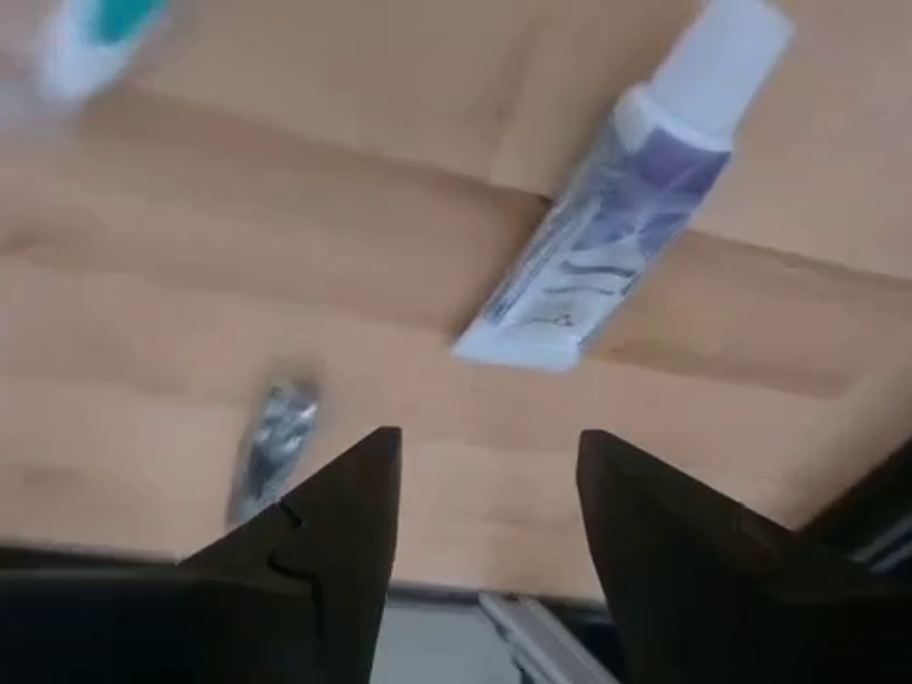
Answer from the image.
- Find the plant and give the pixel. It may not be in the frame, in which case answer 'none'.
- none
- Q: lateral offset of the white tube at [610, 211] from the end effector's fingertips. Report lengths in inches. No need to be exact. It may not be in the frame, in which case answer 'none'.
- Right 1 inch.
